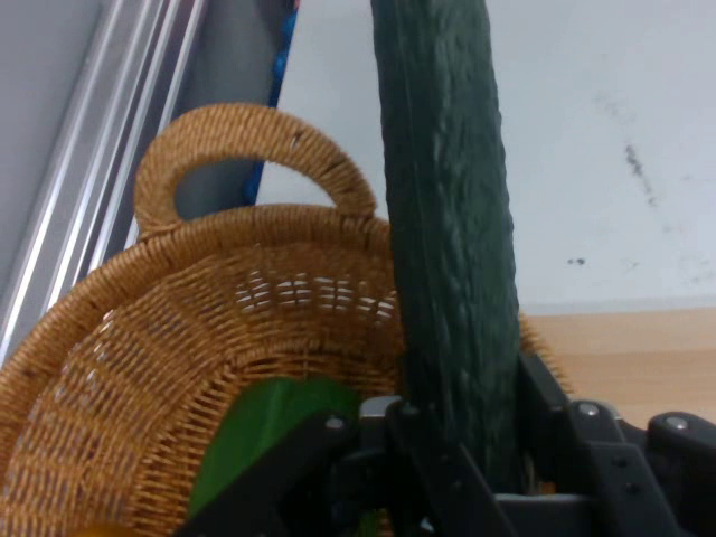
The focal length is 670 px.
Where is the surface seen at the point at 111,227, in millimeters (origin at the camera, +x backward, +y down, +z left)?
(-415, -24, 151)

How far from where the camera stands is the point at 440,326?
15.2 cm

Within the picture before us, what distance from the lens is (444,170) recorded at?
15.0 cm

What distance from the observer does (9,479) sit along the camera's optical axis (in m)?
0.295

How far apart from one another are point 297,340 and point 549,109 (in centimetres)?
19.4

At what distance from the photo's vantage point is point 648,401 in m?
0.304

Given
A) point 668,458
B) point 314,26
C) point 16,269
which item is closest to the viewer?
point 668,458

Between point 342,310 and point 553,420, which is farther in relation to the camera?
point 342,310

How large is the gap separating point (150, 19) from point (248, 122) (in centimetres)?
24.9

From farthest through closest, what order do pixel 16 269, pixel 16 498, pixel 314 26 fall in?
pixel 314 26 > pixel 16 269 > pixel 16 498

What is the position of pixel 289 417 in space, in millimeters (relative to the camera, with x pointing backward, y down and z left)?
(-267, 59, 27)

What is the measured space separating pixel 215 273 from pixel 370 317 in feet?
0.249

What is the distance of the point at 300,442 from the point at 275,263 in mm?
190

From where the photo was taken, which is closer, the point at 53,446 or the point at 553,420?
the point at 553,420

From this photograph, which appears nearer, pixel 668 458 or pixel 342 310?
pixel 668 458

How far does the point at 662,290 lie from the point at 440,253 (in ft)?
0.719

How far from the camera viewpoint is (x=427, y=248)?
6.01 inches

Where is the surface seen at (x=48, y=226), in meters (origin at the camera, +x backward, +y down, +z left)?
(-0.409, -0.025, 0.186)

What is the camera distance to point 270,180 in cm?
40.9

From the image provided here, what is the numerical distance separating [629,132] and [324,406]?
0.225 m

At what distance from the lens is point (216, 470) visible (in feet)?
0.858

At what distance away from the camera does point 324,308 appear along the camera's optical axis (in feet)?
1.076

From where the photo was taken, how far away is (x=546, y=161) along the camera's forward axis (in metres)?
0.373
